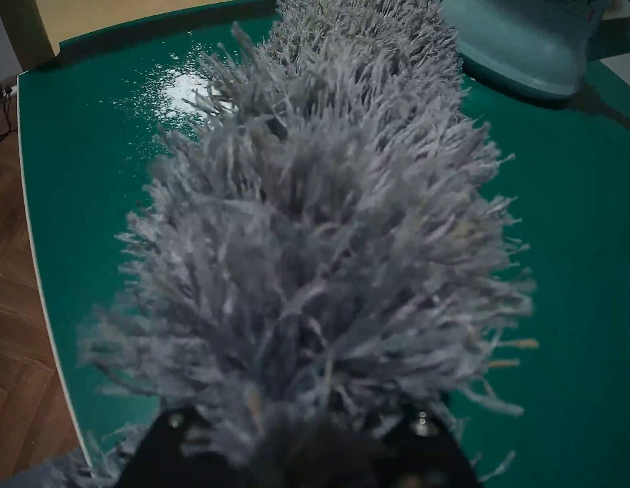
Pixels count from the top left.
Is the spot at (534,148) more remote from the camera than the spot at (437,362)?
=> Yes.
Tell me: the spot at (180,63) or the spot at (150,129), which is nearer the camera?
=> The spot at (150,129).
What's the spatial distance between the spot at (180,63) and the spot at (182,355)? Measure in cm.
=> Around 21 centimeters.
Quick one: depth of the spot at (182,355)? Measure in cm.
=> Around 7 centimeters.
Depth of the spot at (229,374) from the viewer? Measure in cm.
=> Around 7 centimeters.
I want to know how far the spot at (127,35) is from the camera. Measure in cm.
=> Around 23 centimeters.
